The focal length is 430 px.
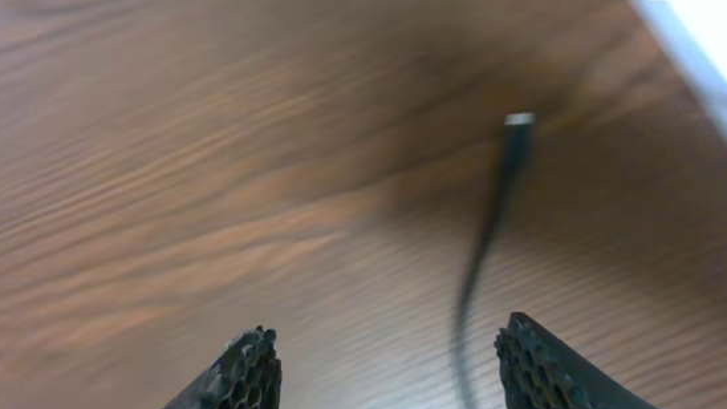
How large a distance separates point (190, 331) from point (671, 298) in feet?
0.820

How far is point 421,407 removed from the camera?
0.214 metres

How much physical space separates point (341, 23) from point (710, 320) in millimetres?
251

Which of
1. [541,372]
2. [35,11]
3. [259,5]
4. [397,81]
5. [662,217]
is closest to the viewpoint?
[541,372]

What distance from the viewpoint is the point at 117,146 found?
0.894ft

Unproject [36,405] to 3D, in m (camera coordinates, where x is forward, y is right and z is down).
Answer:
(0.249, -0.188, 0.116)

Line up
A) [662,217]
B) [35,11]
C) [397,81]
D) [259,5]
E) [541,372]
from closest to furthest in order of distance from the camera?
1. [541,372]
2. [662,217]
3. [397,81]
4. [259,5]
5. [35,11]

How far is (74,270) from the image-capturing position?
0.857 feet

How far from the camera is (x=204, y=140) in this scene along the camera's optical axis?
26.2 cm

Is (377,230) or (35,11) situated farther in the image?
(35,11)

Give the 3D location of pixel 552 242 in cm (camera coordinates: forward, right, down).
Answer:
(21.7, 9.7, 1.9)

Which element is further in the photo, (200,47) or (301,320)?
(200,47)

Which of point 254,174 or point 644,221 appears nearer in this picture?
point 644,221

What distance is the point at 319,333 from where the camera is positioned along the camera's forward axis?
0.229 meters

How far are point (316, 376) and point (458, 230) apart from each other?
0.350 feet

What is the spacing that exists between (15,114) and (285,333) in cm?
23.9

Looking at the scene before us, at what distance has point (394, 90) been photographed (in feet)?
0.812

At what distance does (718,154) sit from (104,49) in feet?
1.211

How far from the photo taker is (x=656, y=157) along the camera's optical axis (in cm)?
21.6

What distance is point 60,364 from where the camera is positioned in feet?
0.825

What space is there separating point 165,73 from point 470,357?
0.818ft

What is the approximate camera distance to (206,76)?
271mm

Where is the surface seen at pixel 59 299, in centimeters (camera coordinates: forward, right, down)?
(26.0, -18.2, 5.7)
